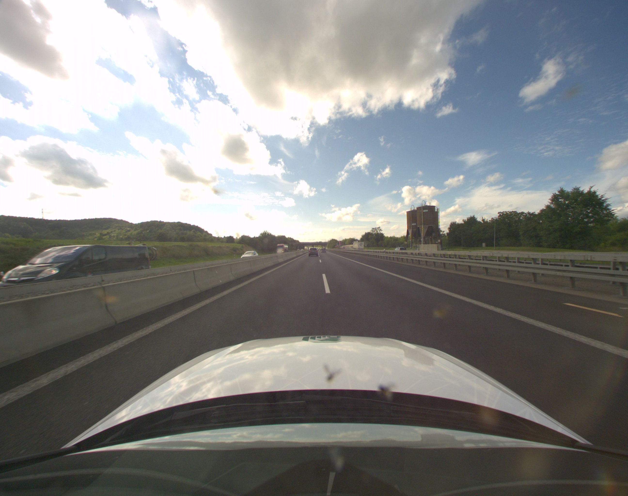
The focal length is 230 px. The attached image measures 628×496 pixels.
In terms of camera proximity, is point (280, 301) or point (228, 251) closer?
point (280, 301)

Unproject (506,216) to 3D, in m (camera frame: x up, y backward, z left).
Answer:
(8.09, -63.17, -50.50)

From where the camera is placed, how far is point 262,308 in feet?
19.7

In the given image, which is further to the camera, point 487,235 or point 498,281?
point 487,235

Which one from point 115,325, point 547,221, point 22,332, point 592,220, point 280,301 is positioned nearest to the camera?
point 22,332

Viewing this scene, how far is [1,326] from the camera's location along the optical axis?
3.26 meters

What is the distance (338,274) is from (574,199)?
5517 cm

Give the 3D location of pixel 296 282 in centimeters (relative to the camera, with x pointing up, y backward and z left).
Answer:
(-158, -1035, 97)

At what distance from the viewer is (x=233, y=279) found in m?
11.6

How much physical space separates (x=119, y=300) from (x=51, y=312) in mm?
1342

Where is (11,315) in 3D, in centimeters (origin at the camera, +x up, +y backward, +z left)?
(-98, -340, 443)

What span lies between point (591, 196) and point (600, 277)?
54635mm

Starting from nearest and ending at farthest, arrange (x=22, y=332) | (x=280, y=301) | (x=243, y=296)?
(x=22, y=332), (x=280, y=301), (x=243, y=296)

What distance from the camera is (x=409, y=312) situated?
542 cm

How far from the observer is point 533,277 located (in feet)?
36.1

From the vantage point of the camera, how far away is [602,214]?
40.0m

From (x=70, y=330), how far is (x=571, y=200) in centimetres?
6480

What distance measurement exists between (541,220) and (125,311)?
69916 mm

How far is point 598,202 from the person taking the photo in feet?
134

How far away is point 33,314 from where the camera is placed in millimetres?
3652

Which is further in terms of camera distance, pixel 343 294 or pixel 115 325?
pixel 343 294

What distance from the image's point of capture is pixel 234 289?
9046mm

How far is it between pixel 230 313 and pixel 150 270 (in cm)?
645
